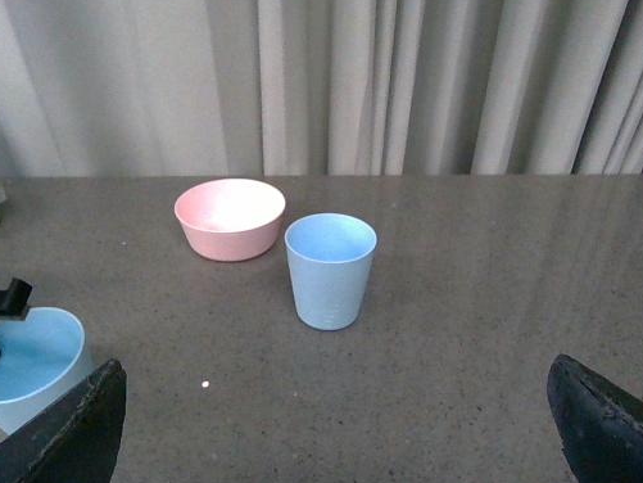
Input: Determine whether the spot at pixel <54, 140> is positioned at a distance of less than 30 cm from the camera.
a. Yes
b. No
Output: b.
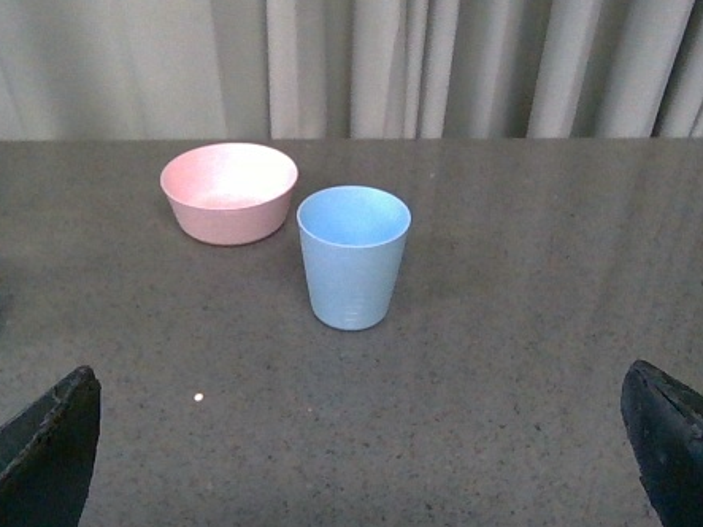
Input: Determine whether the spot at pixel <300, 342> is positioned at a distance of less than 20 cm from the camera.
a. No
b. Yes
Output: a.
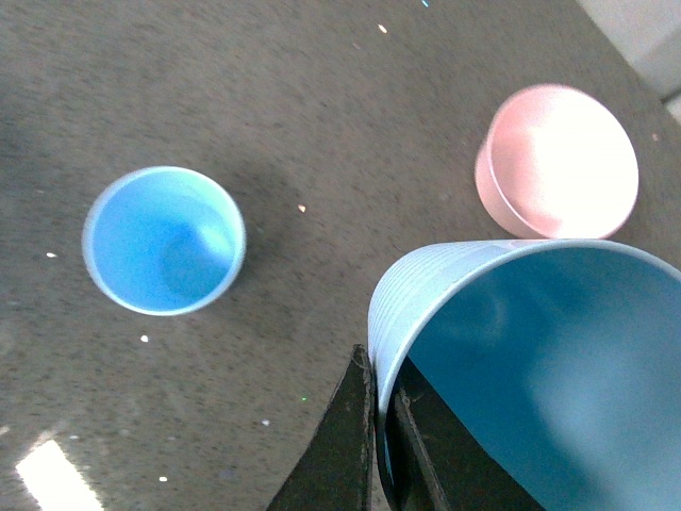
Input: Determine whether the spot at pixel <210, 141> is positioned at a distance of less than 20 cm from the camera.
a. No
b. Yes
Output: a.
